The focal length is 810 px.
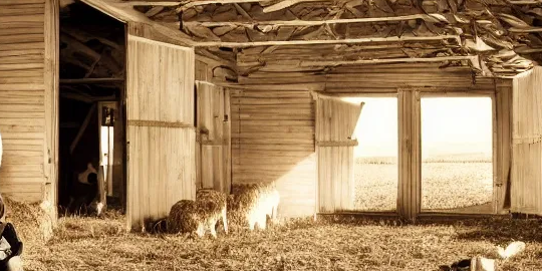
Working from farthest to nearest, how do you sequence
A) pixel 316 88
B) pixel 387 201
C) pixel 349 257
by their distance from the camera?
pixel 387 201
pixel 316 88
pixel 349 257

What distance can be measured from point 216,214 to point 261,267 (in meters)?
3.06

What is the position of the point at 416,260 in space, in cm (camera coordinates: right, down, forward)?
(162, 140, 930)

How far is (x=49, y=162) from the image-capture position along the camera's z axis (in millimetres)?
9952

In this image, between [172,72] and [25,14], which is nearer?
[25,14]

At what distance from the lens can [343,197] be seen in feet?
57.0

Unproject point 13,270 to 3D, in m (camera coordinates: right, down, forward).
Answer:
(-2.29, 1.20, 7.09)

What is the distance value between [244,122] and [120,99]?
2980mm

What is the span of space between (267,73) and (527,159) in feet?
17.8

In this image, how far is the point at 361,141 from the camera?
41733mm

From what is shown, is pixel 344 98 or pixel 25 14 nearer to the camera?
pixel 25 14

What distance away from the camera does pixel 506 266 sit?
8.77 meters

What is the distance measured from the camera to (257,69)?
1710 centimetres

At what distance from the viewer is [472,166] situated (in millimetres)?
31812

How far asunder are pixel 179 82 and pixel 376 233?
381cm

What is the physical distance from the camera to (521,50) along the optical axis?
13.3 metres

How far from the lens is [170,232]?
1132cm

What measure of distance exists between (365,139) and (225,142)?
2579 centimetres

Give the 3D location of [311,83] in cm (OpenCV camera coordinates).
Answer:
(85, -109, 1713)

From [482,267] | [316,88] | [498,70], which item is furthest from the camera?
[316,88]

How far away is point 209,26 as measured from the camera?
13.5 metres

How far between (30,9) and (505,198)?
420 inches
